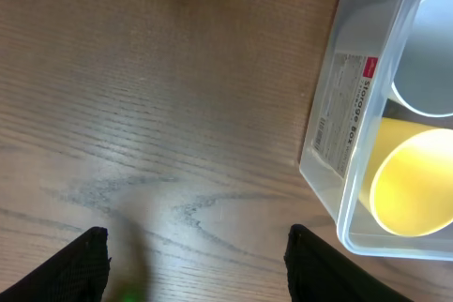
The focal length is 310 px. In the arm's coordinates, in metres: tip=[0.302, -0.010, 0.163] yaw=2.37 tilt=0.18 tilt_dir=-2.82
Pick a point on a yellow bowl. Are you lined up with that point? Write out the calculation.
Yellow bowl: pixel (423, 178)
Spot straight below the gripper: (172, 113)
Error right in the picture: about 0.183 m
Error up in the picture: about -0.036 m
Picture right, in the arm's axes = (cos(yaw), sin(yaw)) = (cos(2.37), sin(2.37)) = (-0.717, 0.697)
Picture up, in the arm's axes = (-sin(yaw), cos(yaw)) = (-0.697, -0.717)
Move = error right * picture right + error up * picture up = 0.183 * (-0.717, 0.697) + (-0.036) * (-0.697, -0.717) = (-0.106, 0.153) m
New position = tip + move = (0.302, -0.010) + (-0.106, 0.153) = (0.196, 0.143) m
Length of the move = sqrt((-0.106)^2 + 0.153^2) = 0.186 m
Lined up (within 0.02 m)? 0.186 >= 0.02, so no
